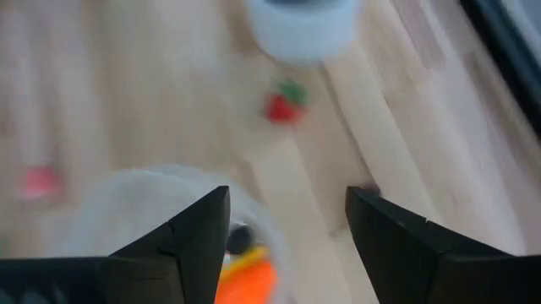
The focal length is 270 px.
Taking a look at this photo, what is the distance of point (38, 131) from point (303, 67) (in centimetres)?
28.2

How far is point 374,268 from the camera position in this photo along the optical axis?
88 mm

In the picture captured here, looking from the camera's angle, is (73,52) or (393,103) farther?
(73,52)

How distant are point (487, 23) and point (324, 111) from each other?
158 mm

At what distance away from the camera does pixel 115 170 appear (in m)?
0.266

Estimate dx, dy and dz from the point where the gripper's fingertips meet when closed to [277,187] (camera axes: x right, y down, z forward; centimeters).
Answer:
(-0.3, 1.3, 13.1)

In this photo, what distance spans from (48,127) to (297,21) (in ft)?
0.905

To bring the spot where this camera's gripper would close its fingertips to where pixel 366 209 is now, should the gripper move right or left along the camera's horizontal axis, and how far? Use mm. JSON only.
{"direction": "right", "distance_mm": 22}

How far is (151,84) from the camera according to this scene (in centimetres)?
27.7

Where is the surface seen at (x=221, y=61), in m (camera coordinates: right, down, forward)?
(-0.047, -0.088, 0.270)

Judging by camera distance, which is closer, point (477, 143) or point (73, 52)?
point (477, 143)

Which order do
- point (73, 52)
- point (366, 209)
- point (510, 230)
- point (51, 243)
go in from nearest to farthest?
point (366, 209) → point (510, 230) → point (51, 243) → point (73, 52)

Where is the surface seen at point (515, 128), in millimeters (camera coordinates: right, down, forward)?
(201, -18, 223)

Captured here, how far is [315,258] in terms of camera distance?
22.7 cm

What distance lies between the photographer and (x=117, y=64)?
287 mm

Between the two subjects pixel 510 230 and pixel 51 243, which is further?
pixel 51 243

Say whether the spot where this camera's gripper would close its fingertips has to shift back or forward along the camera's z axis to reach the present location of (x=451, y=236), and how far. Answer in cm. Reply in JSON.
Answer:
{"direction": "back", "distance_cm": 4.0}

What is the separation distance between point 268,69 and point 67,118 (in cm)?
21.6

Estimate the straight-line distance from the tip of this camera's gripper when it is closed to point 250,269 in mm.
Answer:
125

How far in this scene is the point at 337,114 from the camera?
0.804 ft

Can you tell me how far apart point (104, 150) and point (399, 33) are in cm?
30.3

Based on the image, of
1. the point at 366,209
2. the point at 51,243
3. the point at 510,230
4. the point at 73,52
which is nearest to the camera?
the point at 366,209

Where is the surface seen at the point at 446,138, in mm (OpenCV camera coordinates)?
(149, -10, 229)

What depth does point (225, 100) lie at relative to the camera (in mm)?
262

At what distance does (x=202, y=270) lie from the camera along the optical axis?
2.79 inches

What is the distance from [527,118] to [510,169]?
0.045 metres

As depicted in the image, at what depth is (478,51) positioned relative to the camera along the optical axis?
0.237m
